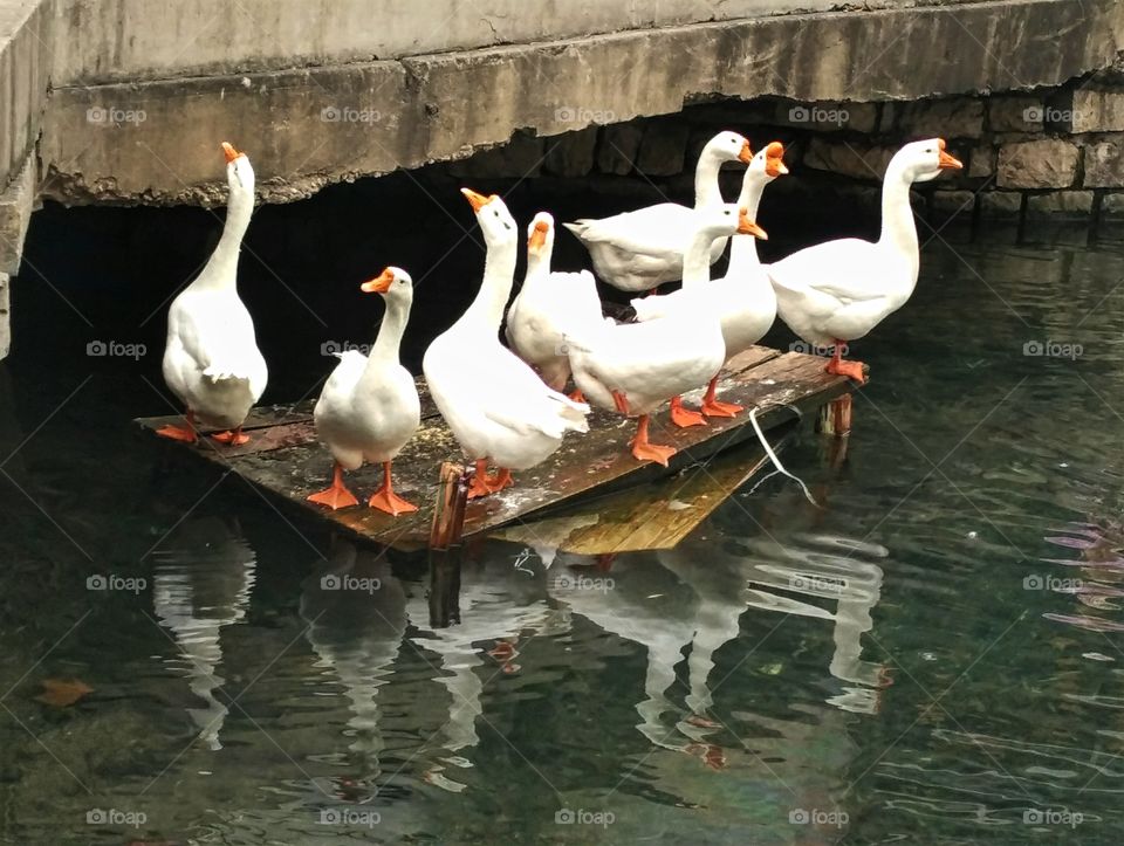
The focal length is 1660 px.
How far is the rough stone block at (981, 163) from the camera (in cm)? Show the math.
Edges: (981, 144), (981, 178)
True span ~ 27.0 cm
Span in pixels = 178 - 144 = 34 px
Depth = focal length * true span / span in pixels = 1660 * 27.0 / 34 = 1318.2 cm
